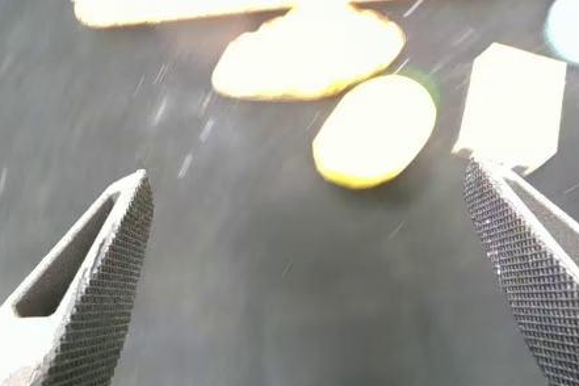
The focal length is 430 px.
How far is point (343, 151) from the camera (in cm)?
29.1
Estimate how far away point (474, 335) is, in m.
0.272
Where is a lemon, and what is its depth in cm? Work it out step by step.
Position in the image: (376, 129)
Endpoints: (339, 104), (410, 162)
Size in the image = sqrt((410 - 339)^2 + (162 - 104)^2) = 92 px
Actual size ≈ 6.4 cm
Depth = focal length * actual size / size in the image = 430 * 6.4 / 92 = 29.9 cm
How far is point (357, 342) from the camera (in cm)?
26.7
